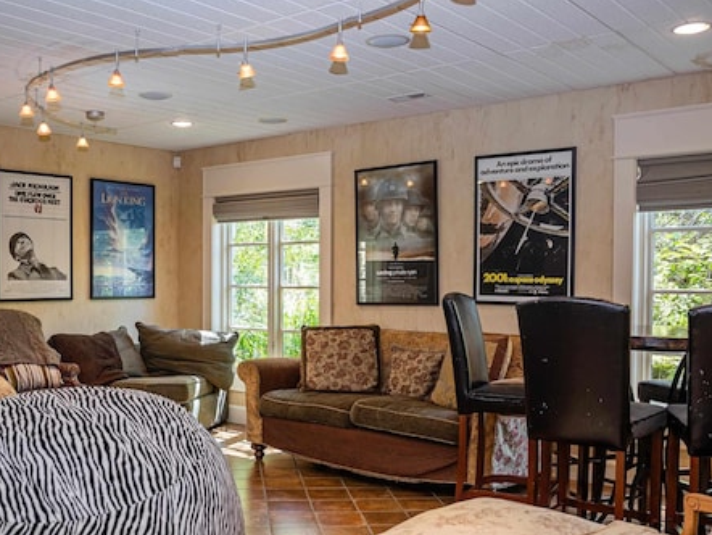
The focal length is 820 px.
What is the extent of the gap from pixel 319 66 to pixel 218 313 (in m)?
3.41

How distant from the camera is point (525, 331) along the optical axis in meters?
3.30

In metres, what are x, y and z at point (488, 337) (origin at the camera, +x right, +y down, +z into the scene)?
(0.84, 0.45, 5.22)

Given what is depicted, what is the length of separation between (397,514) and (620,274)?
2.00 metres

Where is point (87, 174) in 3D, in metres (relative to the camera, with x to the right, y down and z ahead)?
(-2.26, -0.78, 6.80)

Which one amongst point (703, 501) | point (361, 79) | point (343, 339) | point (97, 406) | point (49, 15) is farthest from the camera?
point (343, 339)

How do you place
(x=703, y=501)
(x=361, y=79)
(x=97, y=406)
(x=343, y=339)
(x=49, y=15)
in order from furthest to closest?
(x=343, y=339) → (x=361, y=79) → (x=49, y=15) → (x=97, y=406) → (x=703, y=501)

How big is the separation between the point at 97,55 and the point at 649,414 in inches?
125

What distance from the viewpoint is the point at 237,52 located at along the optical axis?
416 centimetres

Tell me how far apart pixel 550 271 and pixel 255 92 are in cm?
219

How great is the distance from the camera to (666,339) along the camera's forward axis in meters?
3.68

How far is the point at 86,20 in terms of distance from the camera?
367cm

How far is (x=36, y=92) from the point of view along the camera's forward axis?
506 cm

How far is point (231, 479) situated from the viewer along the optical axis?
10.3 feet

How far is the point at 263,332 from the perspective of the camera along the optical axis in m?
7.17

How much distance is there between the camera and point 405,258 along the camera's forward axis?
19.7 ft

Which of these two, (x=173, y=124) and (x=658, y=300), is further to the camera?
(x=173, y=124)

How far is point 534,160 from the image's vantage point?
5.39 meters

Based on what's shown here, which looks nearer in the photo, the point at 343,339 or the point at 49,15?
the point at 49,15

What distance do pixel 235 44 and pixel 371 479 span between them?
2769 mm

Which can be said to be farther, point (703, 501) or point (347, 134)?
point (347, 134)

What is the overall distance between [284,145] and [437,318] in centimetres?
203

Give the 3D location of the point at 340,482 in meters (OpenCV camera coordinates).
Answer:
(-0.10, 1.35, 5.08)
